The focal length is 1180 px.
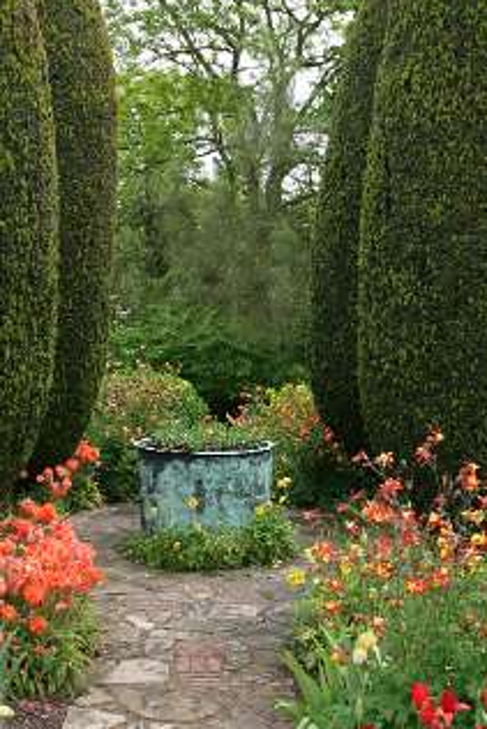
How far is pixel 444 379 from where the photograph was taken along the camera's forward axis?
6013 millimetres

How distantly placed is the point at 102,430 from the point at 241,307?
13.1 ft

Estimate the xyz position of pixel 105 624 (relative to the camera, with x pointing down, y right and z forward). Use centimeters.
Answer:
(127, -68, 575)

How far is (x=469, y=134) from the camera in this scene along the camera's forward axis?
5.97m

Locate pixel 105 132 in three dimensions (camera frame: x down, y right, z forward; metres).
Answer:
(-1.55, -0.93, 7.86)

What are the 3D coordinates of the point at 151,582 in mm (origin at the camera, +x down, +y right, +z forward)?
(1237, -524, 6660)

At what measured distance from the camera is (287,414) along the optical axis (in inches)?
378

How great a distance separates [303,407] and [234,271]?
12.1 feet

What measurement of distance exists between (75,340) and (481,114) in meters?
3.08

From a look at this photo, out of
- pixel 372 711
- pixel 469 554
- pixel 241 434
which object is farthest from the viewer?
pixel 241 434

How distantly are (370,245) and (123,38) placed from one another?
16.0 m

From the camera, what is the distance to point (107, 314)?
8028mm

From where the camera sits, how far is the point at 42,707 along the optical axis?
459 centimetres

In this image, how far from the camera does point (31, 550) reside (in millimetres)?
5088

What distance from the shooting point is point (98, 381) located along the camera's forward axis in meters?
7.98

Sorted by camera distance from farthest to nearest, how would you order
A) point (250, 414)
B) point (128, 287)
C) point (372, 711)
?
point (128, 287)
point (250, 414)
point (372, 711)

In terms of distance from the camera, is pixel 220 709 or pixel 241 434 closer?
pixel 220 709

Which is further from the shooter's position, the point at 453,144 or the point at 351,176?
the point at 351,176

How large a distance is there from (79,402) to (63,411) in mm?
130

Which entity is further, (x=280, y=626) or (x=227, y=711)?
(x=280, y=626)

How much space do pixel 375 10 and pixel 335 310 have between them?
7.05ft

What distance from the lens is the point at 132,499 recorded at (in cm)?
921

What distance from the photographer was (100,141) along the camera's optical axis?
7.80 metres
